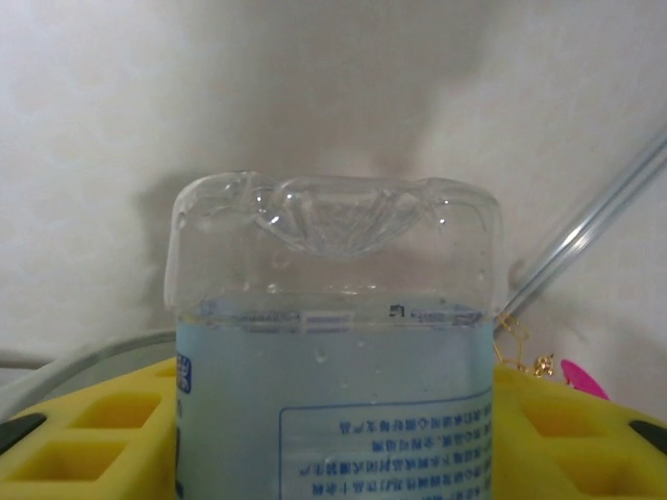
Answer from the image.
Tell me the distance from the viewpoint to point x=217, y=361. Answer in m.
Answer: 0.061 m.
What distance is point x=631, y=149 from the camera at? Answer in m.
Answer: 0.611 m.
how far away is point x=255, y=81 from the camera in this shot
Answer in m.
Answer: 0.363 m.
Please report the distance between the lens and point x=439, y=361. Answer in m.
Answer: 0.062 m.
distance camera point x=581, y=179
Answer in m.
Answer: 0.617 m.
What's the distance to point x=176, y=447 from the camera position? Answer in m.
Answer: 0.063 m.
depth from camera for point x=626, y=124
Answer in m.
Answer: 0.569 m.
